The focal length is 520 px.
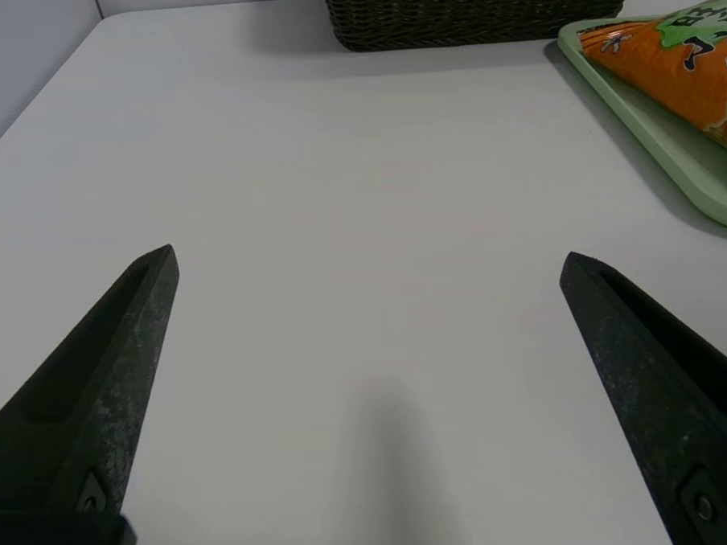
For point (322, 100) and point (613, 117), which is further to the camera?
point (322, 100)

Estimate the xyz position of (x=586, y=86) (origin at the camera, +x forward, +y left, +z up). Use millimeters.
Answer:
(382, -159, 133)

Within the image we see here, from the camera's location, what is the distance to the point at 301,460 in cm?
18.2

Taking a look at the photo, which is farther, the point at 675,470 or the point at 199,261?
the point at 199,261

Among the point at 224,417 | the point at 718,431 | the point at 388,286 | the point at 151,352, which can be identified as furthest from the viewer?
the point at 388,286

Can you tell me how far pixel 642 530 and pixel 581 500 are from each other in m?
0.018

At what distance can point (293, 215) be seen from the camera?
0.284m

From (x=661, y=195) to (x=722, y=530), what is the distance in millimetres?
247

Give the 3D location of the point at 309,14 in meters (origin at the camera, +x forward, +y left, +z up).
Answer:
(0.520, 0.055, 0.260)

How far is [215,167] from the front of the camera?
1.059ft

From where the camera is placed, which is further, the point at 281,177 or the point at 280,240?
the point at 281,177

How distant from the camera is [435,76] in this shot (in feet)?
1.319

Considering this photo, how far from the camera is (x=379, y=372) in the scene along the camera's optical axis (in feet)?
0.686

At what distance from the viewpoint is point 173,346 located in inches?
8.69

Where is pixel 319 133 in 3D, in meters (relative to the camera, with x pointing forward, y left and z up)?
(0.349, 0.030, 0.094)

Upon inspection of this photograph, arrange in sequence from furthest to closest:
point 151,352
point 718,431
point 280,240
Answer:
1. point 280,240
2. point 151,352
3. point 718,431

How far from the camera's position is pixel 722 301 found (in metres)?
0.231

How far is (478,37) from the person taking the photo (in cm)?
44.1

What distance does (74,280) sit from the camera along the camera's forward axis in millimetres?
252

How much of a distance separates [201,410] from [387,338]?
0.266 feet

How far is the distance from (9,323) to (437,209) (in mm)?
221

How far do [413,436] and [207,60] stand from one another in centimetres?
39.0
